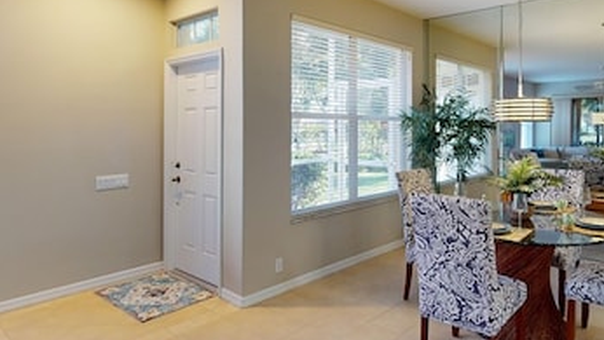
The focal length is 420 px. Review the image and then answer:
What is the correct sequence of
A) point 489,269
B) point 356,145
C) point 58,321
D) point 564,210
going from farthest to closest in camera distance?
point 356,145, point 58,321, point 564,210, point 489,269

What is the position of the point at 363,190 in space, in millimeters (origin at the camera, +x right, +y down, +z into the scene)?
(727, 217, 4638)

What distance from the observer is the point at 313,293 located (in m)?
3.81

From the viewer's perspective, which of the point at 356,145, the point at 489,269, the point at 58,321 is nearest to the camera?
the point at 489,269

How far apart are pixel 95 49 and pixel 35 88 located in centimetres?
55

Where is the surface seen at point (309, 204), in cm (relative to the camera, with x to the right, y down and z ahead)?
(12, 32, 414)

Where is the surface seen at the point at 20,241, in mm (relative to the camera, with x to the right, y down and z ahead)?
(-2132, 519, 3914)

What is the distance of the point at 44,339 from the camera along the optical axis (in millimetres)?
3381

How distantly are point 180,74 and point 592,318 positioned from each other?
4.16 metres

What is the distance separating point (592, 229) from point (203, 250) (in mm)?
3205

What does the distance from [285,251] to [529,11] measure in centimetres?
363

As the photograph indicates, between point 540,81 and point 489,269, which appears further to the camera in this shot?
point 540,81

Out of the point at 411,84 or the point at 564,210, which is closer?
the point at 564,210

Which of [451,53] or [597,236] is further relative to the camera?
[451,53]

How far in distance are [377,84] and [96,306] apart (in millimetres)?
3287

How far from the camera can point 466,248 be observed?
211 cm

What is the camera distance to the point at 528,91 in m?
5.26

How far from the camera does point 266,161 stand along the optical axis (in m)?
3.71

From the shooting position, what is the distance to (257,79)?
3.59 metres

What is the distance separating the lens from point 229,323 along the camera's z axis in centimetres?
340

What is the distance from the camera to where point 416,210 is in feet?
7.52

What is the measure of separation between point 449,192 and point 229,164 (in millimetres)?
3040

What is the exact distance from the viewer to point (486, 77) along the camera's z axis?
498cm
